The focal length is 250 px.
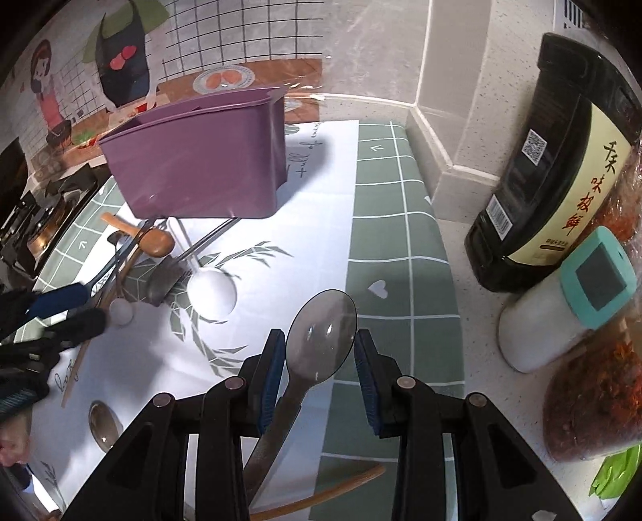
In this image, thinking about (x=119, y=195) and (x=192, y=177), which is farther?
(x=119, y=195)

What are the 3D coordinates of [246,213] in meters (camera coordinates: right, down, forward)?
(-0.067, -0.053, 0.212)

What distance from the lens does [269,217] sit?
222 mm

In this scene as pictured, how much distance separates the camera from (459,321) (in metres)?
0.147

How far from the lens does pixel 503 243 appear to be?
0.148 m

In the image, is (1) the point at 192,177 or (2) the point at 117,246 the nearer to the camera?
(1) the point at 192,177

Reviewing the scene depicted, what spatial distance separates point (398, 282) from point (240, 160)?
0.151 m

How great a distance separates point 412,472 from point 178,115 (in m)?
0.228

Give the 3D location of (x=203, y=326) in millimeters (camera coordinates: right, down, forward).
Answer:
(-84, 39, 161)

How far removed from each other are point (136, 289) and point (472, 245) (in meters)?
0.307

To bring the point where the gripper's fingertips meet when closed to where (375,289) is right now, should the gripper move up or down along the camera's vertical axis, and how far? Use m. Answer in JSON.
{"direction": "up", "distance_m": 0.024}

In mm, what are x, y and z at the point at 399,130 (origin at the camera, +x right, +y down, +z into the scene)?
(113, -203, 297)

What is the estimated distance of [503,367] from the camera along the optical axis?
14.1cm

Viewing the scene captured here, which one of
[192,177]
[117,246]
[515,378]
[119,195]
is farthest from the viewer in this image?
[119,195]

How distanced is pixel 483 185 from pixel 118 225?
39.4cm

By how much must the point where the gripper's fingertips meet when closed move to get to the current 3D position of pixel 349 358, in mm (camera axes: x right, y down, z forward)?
(17, 18, 19)

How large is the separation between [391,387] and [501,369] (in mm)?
137

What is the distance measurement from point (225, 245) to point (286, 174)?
108 millimetres

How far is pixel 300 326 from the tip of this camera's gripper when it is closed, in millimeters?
17

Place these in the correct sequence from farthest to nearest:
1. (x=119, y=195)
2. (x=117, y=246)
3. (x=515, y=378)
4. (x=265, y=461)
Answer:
(x=119, y=195)
(x=117, y=246)
(x=515, y=378)
(x=265, y=461)

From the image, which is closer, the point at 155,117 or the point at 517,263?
the point at 517,263

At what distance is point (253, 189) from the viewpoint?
191 millimetres

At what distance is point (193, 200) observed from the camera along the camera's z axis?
0.200 m

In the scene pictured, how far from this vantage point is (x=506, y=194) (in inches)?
5.45

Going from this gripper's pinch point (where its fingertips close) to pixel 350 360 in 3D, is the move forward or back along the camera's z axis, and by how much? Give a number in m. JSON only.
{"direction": "forward", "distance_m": 0.019}

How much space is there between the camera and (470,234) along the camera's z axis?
197 millimetres

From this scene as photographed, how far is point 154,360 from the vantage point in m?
0.142
